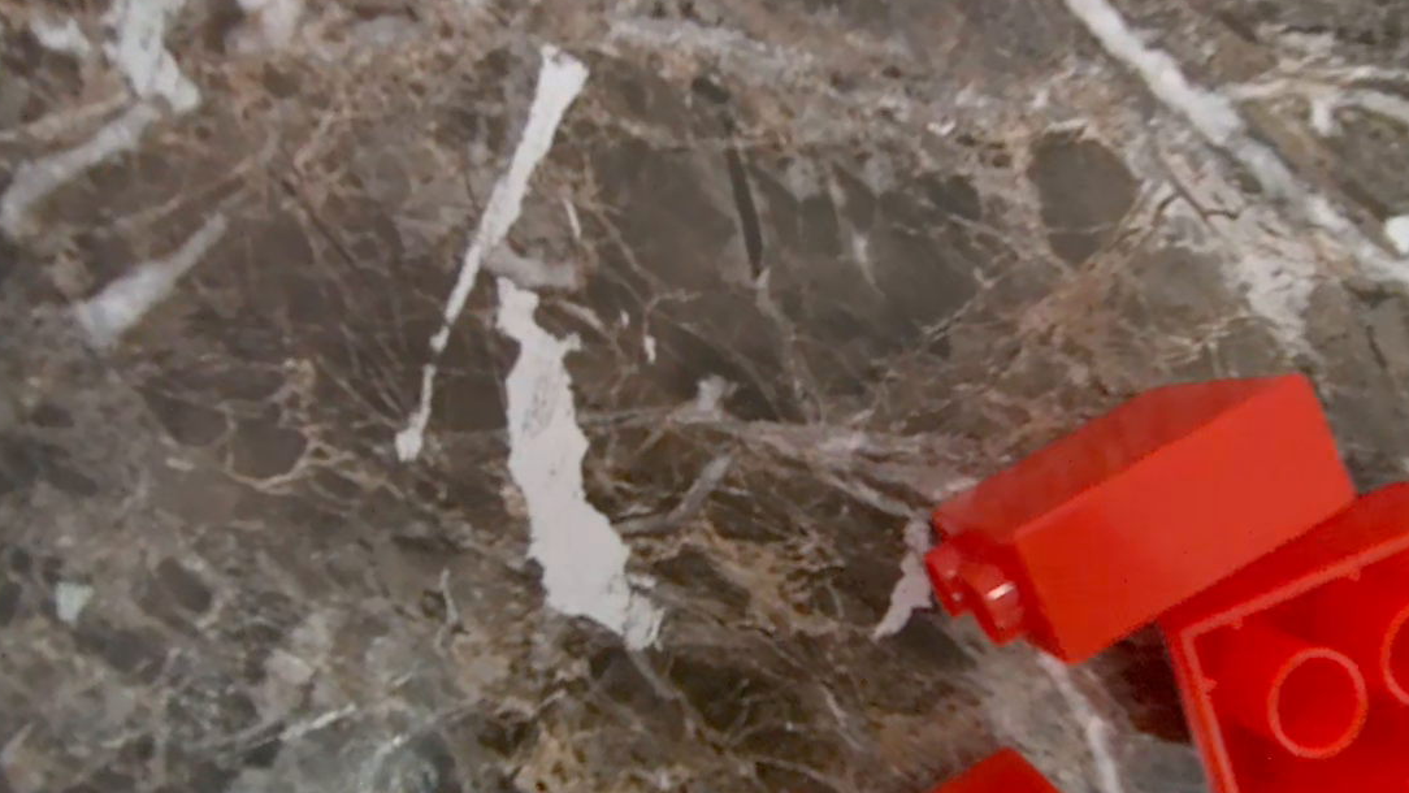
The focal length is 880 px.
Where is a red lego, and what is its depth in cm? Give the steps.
Location: (1174, 489)
Edges: (954, 614), (1320, 411)
Apparent span = √((1320 - 954)² + (614 - 411)²) = 419 px
Physical span ≈ 4.6 cm
Distance from the camera = focal length × physical span / apparent span = 880 × 4.6 / 419 = 9.7 cm
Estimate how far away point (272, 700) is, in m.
0.12
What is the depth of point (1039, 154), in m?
0.13
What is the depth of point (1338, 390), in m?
0.13
